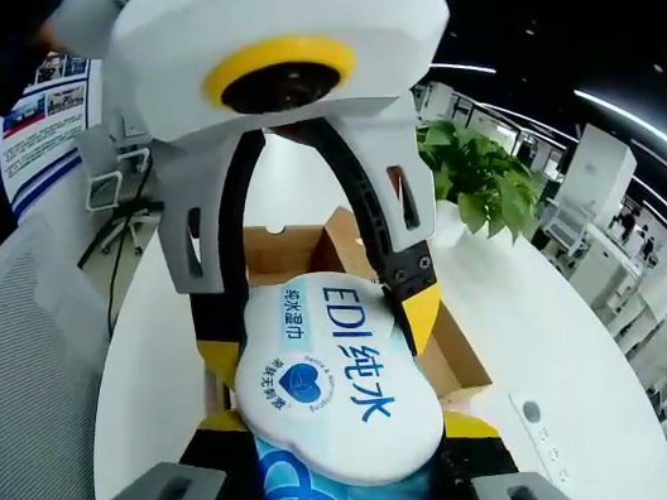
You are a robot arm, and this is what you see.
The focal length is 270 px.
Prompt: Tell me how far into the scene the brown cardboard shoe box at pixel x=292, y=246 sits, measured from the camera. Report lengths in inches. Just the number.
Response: 16

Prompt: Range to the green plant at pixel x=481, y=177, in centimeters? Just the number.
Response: 47

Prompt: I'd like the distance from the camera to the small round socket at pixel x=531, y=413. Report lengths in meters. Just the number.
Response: 0.26

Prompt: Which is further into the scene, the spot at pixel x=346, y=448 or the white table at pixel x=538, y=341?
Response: white table at pixel x=538, y=341

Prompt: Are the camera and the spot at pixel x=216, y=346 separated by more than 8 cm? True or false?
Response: true

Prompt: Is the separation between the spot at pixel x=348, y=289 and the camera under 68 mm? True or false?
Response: false

